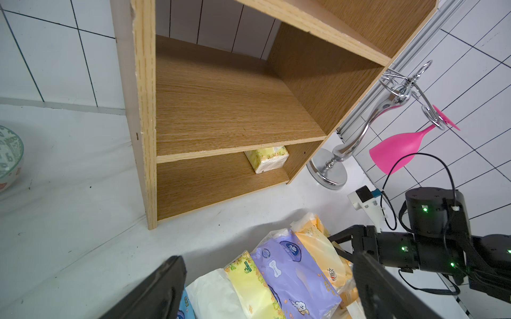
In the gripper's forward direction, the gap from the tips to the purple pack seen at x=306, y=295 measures 9.3 centimeters.
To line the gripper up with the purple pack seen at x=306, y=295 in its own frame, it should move 6.4 centimeters to the right and 20.6 centimeters down.
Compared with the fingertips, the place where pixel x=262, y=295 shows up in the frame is lower.
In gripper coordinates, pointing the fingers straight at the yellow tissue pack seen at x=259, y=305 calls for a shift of 0.6 centimeters to the left and 18.3 centimeters down.
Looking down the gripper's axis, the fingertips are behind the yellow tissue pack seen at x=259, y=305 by 7.0 centimeters.
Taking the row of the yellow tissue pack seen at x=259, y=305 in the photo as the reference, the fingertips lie above it.
